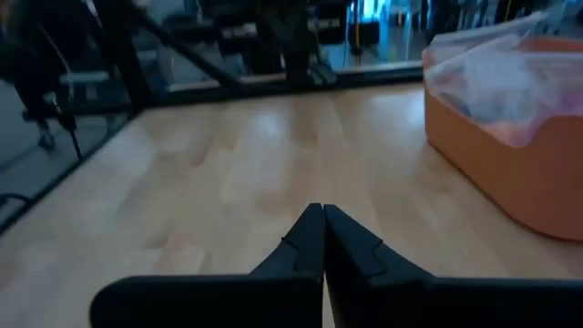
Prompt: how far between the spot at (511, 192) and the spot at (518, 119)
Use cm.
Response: 9.1 centimetres

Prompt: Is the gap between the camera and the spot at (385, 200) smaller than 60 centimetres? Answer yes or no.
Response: yes

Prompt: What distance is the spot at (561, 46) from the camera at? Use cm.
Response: 37.1 centimetres

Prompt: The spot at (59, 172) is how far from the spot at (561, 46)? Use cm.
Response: 71.7 centimetres

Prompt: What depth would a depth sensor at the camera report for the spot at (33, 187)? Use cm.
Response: 41.4 centimetres

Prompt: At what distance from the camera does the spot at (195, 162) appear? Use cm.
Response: 43.2 centimetres

